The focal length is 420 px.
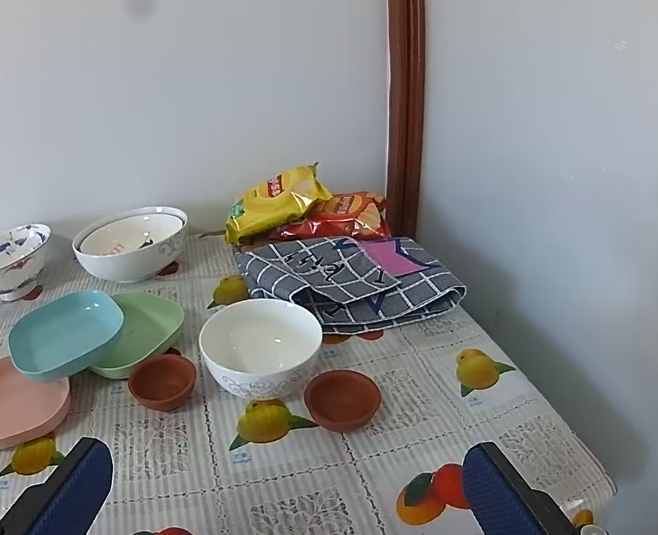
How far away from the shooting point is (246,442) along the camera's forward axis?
35.0cm

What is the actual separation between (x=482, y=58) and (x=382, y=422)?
570 millimetres

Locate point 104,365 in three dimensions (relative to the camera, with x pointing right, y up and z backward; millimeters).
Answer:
(-255, -107, -414)

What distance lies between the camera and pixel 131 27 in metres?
0.57

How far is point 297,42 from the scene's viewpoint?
2.267 ft

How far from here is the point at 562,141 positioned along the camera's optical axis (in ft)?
1.58

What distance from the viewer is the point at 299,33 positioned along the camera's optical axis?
26.96 inches

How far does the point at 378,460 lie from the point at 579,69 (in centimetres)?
52.4

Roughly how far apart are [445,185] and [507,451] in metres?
0.53

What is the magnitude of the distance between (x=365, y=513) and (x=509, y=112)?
1.873 ft

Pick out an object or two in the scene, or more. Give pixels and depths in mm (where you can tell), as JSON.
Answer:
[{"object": "blue-patterned bowl", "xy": [7, 258]}, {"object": "checked grey cloth", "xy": [347, 277], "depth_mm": 564}, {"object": "green plate", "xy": [145, 334], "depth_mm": 482}, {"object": "pink plate", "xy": [14, 405], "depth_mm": 352}, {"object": "blue square plate", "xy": [68, 334], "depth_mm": 420}, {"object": "large white bowl", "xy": [132, 250]}]

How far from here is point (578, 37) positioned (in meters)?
0.41

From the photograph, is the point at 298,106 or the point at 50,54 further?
the point at 298,106

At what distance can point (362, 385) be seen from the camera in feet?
1.28

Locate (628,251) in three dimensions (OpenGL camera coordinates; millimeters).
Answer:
(364, 34, -409)

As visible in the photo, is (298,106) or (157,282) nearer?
(157,282)

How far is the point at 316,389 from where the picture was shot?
1.265 feet

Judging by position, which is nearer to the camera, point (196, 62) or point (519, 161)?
point (519, 161)
